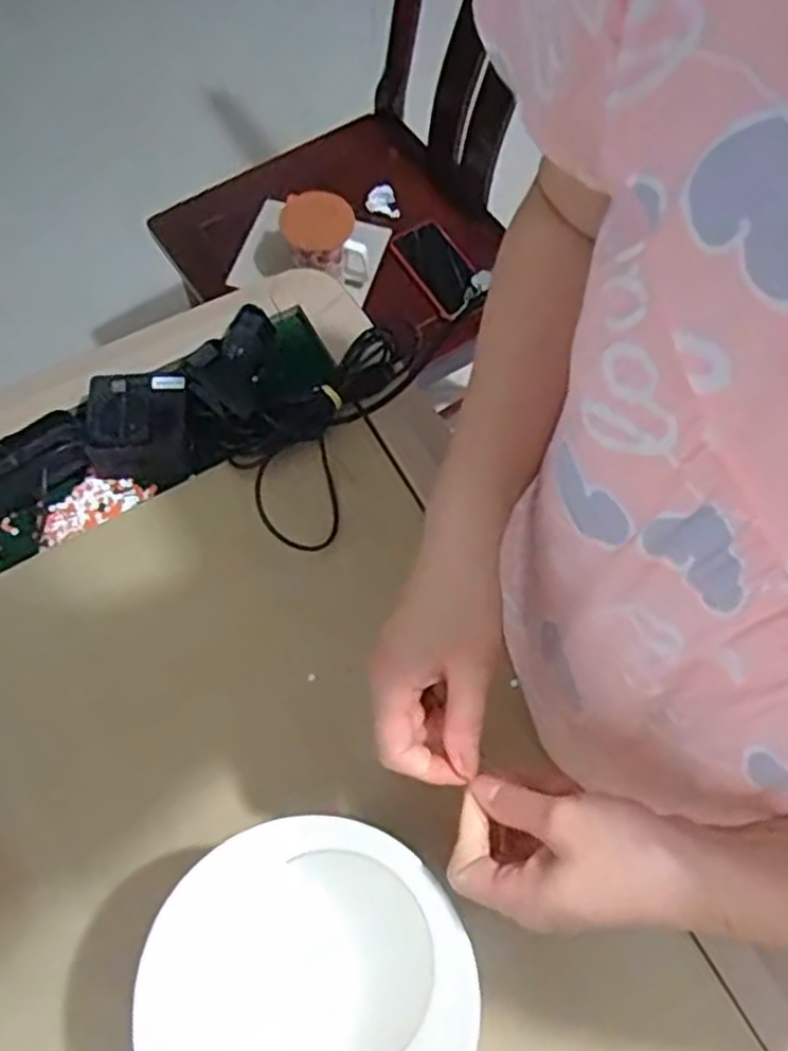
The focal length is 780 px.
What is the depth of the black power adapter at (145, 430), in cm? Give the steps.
Endpoints: (146, 373), (146, 485)
True size ≈ 8.8 cm
Apparent size = 485 − 373 = 112 px
Distance from the camera = focal length × true size / apparent size = 780 × 8.8 / 112 = 61.3 cm
